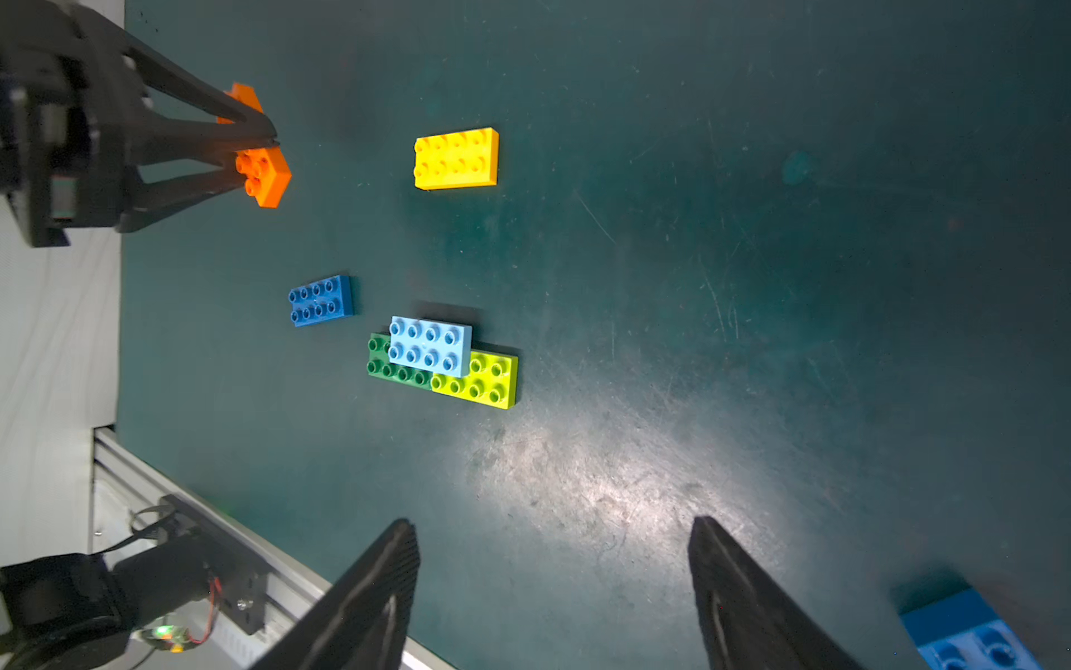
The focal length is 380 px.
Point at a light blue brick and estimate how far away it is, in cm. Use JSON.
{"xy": [429, 345], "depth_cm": 26.5}
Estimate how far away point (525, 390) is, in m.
0.254
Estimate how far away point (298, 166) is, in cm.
35.1
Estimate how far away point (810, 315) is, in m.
0.189
